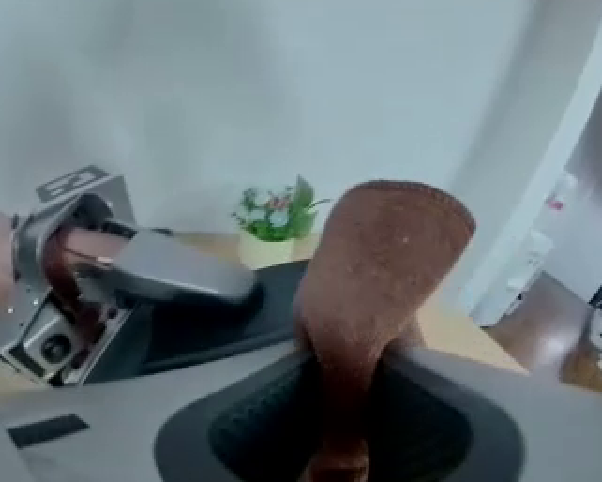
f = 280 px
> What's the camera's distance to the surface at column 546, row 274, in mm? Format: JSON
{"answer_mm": 3272}
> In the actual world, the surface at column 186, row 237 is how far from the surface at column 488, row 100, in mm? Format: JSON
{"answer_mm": 1146}
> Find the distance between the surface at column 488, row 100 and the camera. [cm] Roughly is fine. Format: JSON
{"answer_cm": 86}
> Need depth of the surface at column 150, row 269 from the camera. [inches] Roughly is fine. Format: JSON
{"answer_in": 6}
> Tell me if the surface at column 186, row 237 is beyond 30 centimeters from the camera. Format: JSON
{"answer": true}
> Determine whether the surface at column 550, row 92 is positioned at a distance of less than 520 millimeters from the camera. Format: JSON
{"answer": false}
